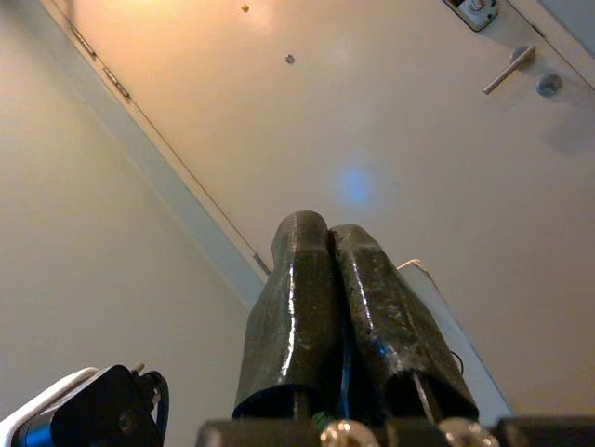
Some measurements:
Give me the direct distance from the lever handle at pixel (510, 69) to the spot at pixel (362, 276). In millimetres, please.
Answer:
958 mm
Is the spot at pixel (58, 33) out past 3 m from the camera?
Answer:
no
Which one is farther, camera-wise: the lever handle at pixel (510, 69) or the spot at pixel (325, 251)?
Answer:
the lever handle at pixel (510, 69)
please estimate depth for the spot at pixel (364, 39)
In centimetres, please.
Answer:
93.1 cm
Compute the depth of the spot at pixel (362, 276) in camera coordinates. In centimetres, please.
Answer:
6.7 cm
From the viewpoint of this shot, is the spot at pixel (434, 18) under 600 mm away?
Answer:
no
